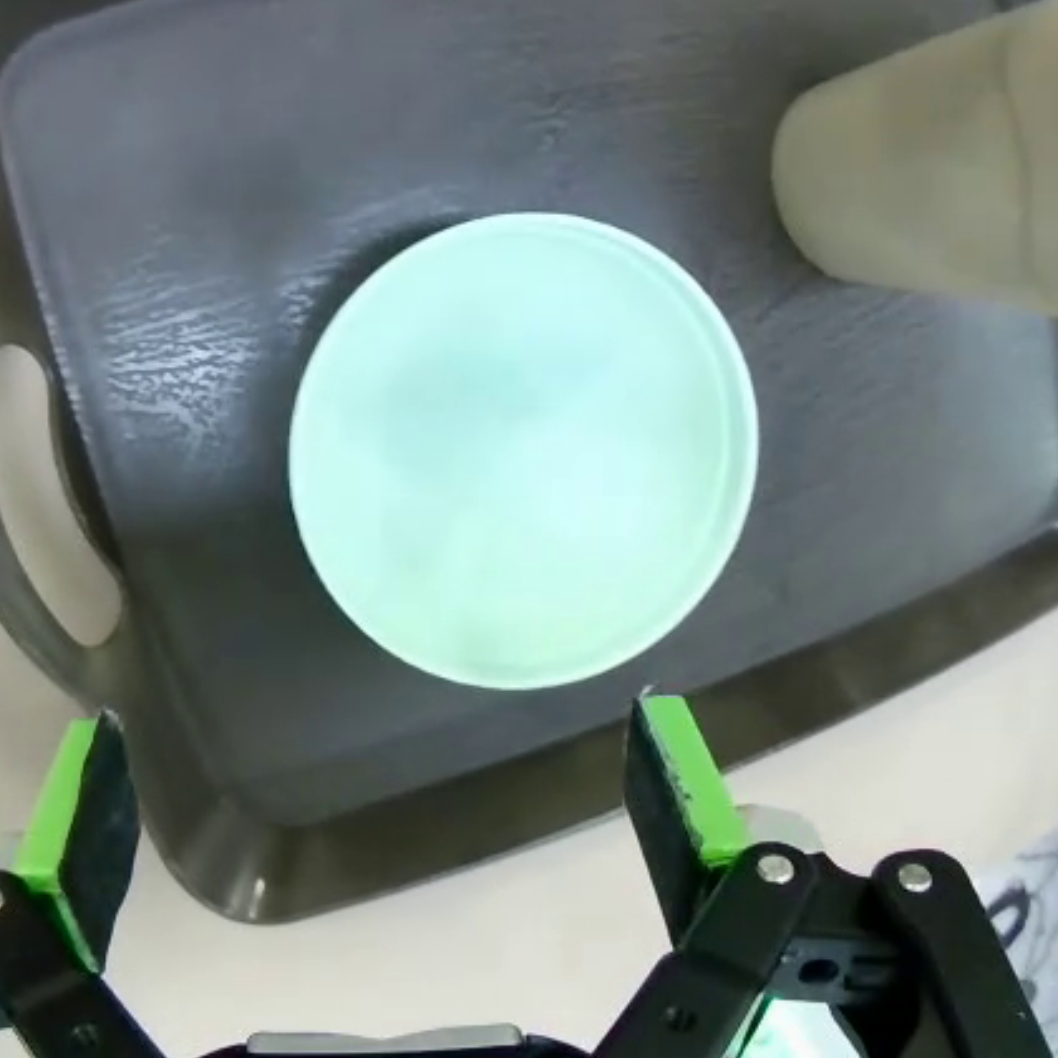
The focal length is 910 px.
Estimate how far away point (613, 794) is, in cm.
27.3
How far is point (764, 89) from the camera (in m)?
0.256
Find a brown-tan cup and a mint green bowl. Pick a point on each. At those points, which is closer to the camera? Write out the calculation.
Brown-tan cup: pixel (1013, 170), depth ≈ 15.5 cm
Mint green bowl: pixel (525, 444), depth ≈ 21.8 cm
Comparison: 15.5 < 21.8
Closer to the camera: brown-tan cup
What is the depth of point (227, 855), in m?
0.264
